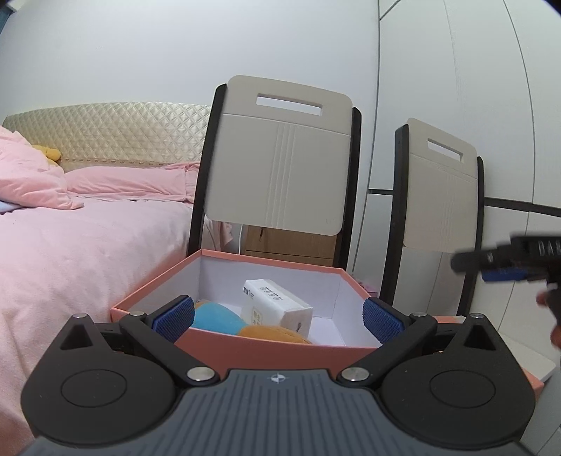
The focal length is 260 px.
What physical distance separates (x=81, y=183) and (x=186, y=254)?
0.663 metres

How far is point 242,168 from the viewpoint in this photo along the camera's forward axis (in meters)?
0.527

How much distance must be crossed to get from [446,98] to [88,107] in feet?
5.879

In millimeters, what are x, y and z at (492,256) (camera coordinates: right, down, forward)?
(146, 14, 136)

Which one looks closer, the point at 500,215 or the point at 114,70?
the point at 500,215

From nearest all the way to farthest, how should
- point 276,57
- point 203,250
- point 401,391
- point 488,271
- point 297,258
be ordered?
point 401,391 < point 488,271 < point 203,250 < point 297,258 < point 276,57

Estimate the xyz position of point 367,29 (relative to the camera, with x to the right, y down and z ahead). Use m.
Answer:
(0.608, -1.409, 1.310)

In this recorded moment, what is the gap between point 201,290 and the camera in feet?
1.761

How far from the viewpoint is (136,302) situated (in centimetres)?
25.2

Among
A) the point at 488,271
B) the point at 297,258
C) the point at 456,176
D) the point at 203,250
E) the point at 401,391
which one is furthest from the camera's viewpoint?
the point at 297,258

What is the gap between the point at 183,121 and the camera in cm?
118.1

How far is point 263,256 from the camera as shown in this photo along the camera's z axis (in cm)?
100.2

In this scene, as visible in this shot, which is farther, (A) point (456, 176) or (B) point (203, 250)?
(A) point (456, 176)

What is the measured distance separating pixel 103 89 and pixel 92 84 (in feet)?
0.379

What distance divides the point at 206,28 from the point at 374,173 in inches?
53.81

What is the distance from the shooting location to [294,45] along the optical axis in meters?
1.283

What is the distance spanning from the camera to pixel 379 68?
1.354 m

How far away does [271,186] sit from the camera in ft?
1.758

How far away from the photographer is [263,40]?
1.254 m

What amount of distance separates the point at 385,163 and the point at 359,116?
0.853 m

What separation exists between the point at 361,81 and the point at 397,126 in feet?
1.483

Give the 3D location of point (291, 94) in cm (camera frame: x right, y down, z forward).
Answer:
(2.9, -31.9, 53.2)

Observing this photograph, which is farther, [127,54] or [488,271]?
[127,54]
